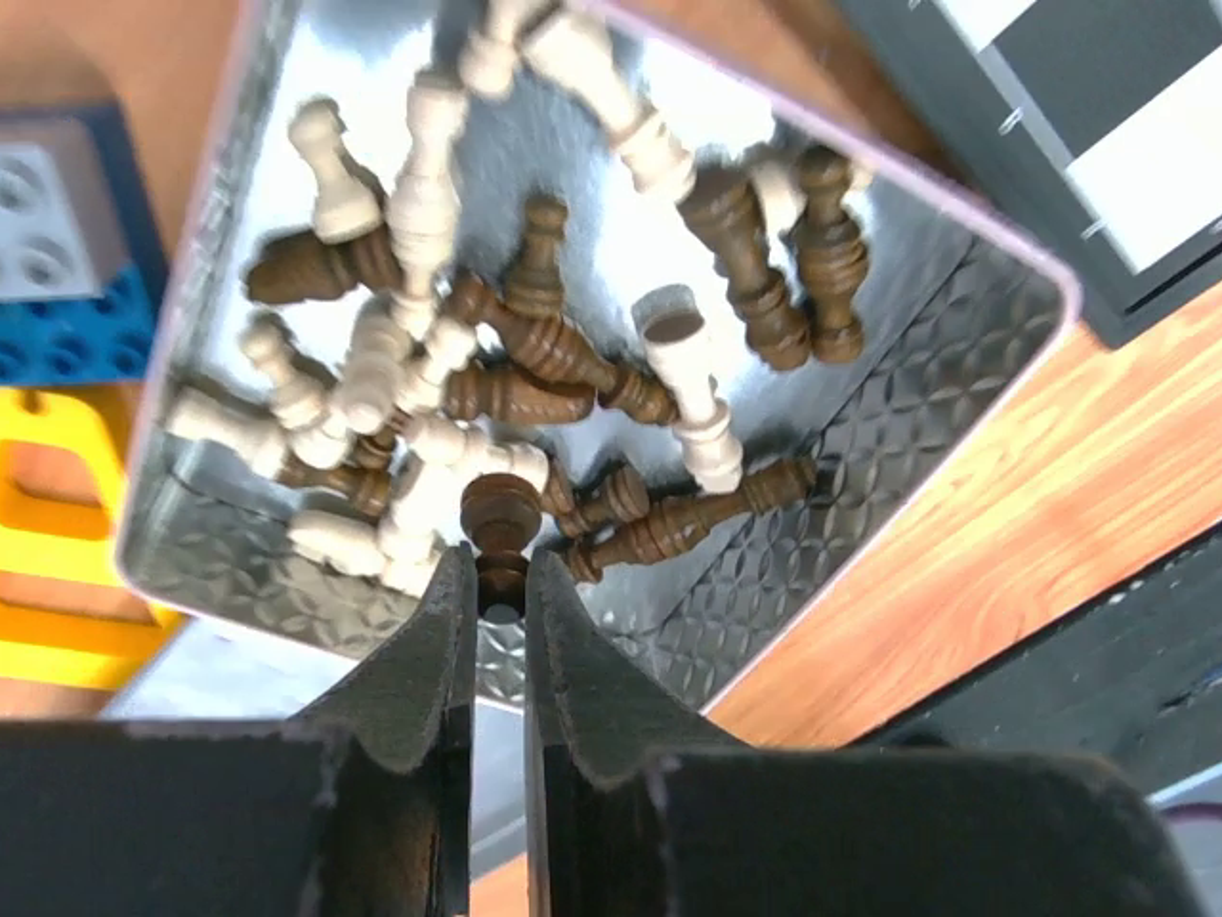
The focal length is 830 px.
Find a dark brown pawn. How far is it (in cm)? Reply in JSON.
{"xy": [833, 253], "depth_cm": 18.4}
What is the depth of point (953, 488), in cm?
25.7
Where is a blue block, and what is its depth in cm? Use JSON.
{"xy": [44, 342], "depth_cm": 20.5}
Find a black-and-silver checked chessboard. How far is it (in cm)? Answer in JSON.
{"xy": [1114, 109], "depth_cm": 17.1}
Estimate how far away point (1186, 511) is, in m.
0.262
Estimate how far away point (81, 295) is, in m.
0.177
